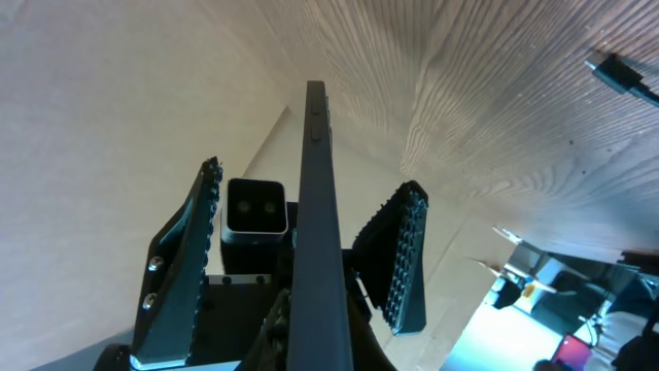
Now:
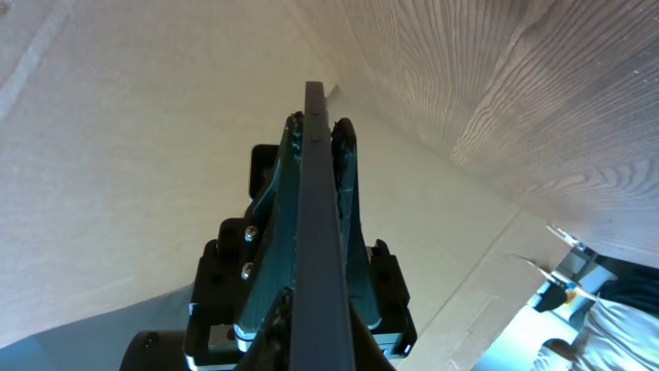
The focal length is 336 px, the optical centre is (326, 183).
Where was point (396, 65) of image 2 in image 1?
[335, 88]
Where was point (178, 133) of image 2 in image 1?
[122, 165]
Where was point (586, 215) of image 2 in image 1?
[521, 216]
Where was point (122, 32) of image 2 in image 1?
[50, 69]
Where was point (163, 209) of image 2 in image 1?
[112, 244]
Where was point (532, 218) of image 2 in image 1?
[480, 221]
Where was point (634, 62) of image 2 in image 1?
[516, 88]
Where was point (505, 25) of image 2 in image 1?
[413, 56]
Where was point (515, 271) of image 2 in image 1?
[469, 273]
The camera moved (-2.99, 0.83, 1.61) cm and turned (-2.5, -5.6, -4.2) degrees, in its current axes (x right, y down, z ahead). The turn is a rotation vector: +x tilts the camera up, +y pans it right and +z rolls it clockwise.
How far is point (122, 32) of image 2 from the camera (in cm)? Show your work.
Match in image 1: (50, 69)
Lens distortion: small
Without the rotation = (50, 69) rotated by (2.5, 5.6, 4.2) degrees = (106, 43)
Parallax in x = 106 - 122 = -16 px
Pixels from centre = 106 - 326 = -220 px
Depth = (focal length · move right - pixels from centre · move ahead) / parallax = (336 · (-2.99) - (-220) · 1.61) / (-16) = (-1004.64 - (-354.2)) / (-16) = -650.44 / (-16) = 40.7 cm
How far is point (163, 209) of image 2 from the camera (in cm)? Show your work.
Match in image 1: (112, 244)
Lens distortion: small
Without the rotation = (112, 244) rotated by (2.5, 5.6, 4.2) degrees = (154, 212)
Parallax in x = 154 - 163 = -9 px, too small to triangulate
Estimated depth ≈ 69.9 cm
